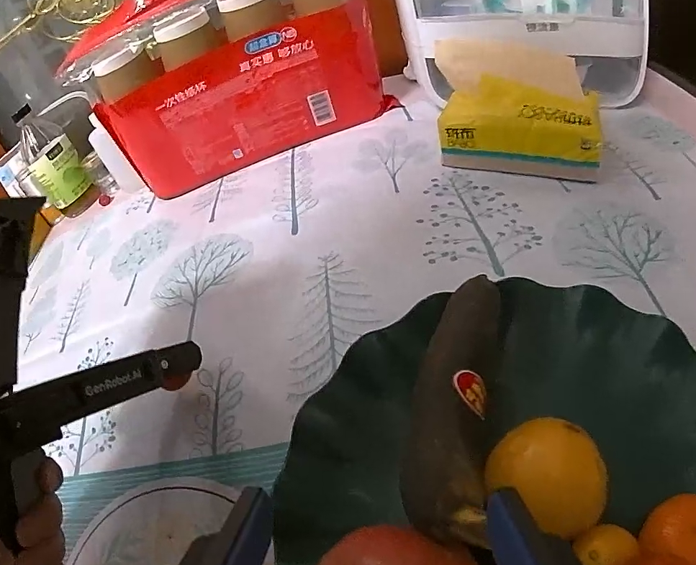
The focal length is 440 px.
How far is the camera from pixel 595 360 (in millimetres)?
204

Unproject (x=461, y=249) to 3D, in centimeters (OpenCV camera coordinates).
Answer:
(7.9, -2.5, 30.1)

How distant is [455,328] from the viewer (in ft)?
0.69

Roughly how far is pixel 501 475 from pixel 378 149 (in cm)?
35.1

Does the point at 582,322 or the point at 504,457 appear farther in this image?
the point at 582,322

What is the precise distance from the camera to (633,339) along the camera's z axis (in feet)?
0.65

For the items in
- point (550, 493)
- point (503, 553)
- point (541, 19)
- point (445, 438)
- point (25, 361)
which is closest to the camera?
point (503, 553)

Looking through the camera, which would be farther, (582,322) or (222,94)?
(222,94)

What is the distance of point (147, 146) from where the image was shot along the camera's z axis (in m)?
0.42

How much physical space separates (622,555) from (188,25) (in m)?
0.49

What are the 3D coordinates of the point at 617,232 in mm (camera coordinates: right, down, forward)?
(193, -46, 277)

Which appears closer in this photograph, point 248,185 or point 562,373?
point 562,373

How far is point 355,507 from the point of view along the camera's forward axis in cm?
18.8

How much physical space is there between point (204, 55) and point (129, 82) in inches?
3.08

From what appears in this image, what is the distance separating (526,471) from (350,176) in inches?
12.57

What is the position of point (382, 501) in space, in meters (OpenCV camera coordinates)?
(0.016, 0.104, 0.191)

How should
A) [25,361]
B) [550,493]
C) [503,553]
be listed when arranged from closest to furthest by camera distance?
[503,553] → [550,493] → [25,361]

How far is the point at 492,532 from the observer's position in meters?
0.10

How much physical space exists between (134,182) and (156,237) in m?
0.17

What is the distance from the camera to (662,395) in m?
0.18

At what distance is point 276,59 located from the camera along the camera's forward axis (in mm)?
391

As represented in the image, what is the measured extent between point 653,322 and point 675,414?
0.167 ft

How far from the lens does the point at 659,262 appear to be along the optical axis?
0.25 metres
